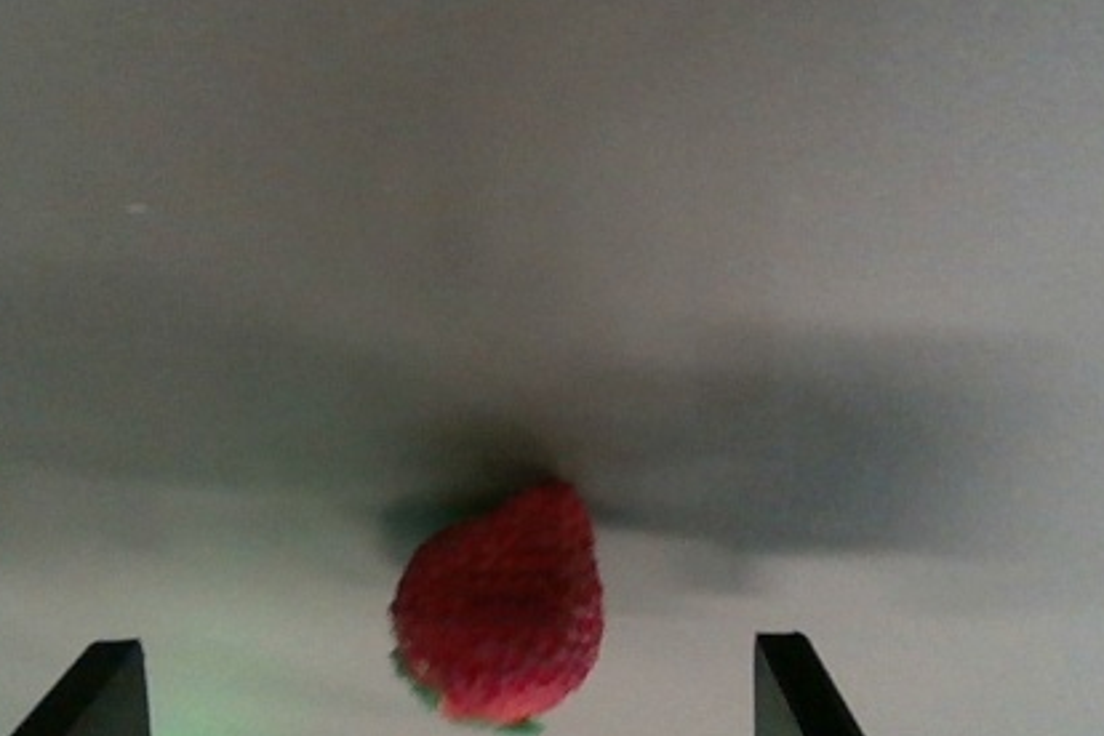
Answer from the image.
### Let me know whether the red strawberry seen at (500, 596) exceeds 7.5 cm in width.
No

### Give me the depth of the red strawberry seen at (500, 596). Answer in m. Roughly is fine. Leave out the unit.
0.15

